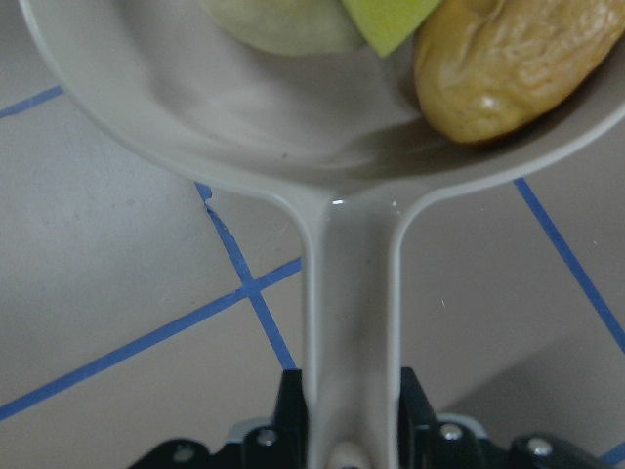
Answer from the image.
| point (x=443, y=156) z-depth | 17.7 centimeters. |
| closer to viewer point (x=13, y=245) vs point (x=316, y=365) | Point (x=316, y=365). |
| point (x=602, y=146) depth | 39.2 centimeters. |
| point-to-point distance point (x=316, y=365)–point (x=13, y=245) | 34.3 centimeters. |
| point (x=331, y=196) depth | 13.7 centimeters. |
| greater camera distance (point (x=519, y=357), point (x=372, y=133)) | Point (x=519, y=357). |
